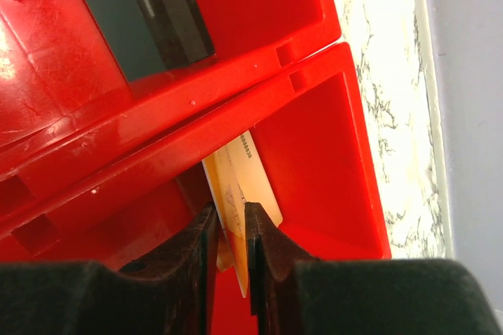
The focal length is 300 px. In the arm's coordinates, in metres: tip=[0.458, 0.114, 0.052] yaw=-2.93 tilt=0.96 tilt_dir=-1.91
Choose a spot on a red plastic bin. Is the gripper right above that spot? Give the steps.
Red plastic bin: at (52, 118)
Going straight down, the gripper lands at: (232, 206)
Error right in the image ≈ -0.071 m
Error up in the image ≈ 0.043 m
Image right, in the arm's axes = (cos(yaw), sin(yaw)) = (cos(-2.93), sin(-2.93)) = (-0.978, -0.210)
Image up, in the arm's axes = (-sin(yaw), cos(yaw)) = (0.210, -0.978)
Move = error right * image right + error up * image up = -0.071 * (-0.978, -0.210) + 0.043 * (0.210, -0.978) = (0.078, -0.027) m
Goal = tip + move = (0.458, 0.114) + (0.078, -0.027) = (0.536, 0.087) m
Length of the move = sqrt(0.078^2 + (-0.027)^2) = 0.083 m
Lined up (within 0.02 m)? 0.083 >= 0.02, so no
